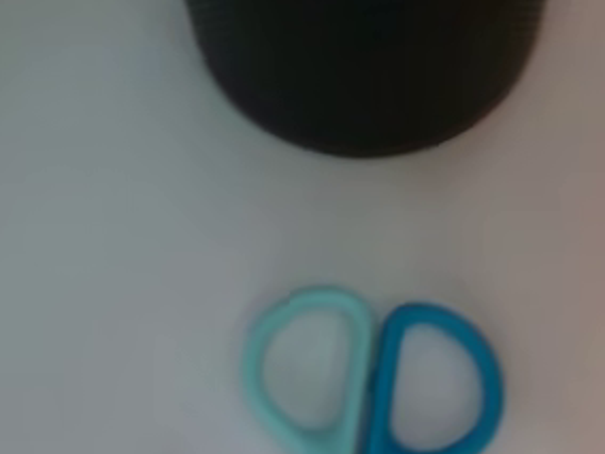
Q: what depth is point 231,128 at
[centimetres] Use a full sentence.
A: Looking through the camera, point 231,128 is about 29.0 centimetres away.
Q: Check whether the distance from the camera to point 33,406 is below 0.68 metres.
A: yes
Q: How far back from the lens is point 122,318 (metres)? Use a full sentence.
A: Point 122,318 lies at roughly 0.278 metres from the camera.
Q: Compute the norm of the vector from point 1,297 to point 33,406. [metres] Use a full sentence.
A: The distance separating point 1,297 and point 33,406 is roughly 0.026 metres.
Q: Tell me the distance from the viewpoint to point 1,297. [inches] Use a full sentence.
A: Point 1,297 sits 11.0 inches from the camera.
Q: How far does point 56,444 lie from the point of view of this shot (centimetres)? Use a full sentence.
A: Along the camera's viewing axis, point 56,444 is 27.0 centimetres out.
